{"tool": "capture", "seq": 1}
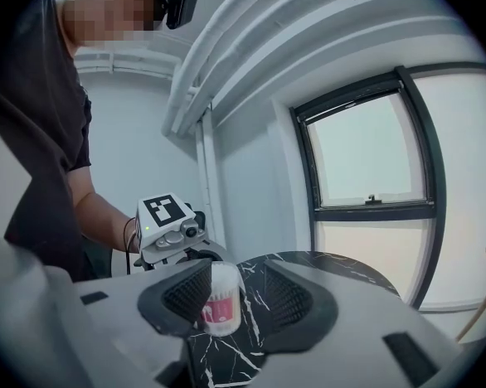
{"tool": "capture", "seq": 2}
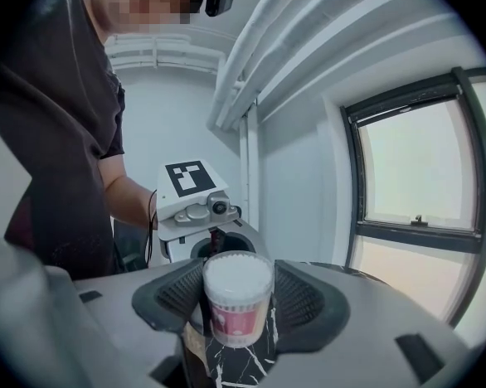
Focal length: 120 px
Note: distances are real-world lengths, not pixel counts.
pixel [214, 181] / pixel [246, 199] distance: 41 inches
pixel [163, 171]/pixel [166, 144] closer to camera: pixel [163, 171]
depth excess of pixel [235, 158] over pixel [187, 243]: 55 inches
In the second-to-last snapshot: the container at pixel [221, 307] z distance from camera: 4 inches
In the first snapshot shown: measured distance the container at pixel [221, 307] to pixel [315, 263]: 26 inches
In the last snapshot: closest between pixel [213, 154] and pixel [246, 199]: pixel [246, 199]
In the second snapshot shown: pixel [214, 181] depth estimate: 6 inches
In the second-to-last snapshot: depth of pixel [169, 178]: 49 inches
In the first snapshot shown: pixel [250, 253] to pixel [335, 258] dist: 28 inches
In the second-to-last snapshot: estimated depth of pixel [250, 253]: 42 inches
